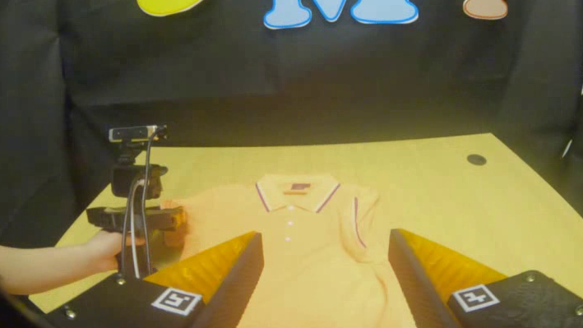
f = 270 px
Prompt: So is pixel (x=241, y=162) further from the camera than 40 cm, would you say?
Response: Yes

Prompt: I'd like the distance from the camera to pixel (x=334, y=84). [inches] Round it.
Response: 23 in

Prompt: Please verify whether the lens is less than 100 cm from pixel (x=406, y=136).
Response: Yes

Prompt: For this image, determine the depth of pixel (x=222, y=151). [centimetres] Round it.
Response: 72 cm

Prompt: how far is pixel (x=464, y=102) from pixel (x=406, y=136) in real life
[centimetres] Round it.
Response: 20 cm

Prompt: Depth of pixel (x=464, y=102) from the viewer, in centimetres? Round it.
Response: 58 cm

